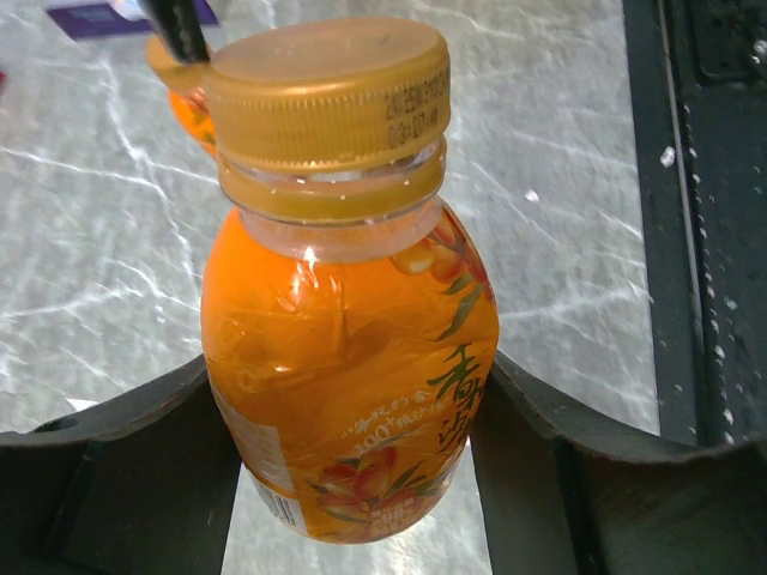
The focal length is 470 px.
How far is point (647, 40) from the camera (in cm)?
36.7
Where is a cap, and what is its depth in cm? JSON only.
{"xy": [344, 95], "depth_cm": 6.0}
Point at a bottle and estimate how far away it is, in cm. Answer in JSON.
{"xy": [350, 314], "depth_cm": 8.1}
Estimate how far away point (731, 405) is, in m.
0.276
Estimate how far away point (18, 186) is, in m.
0.463
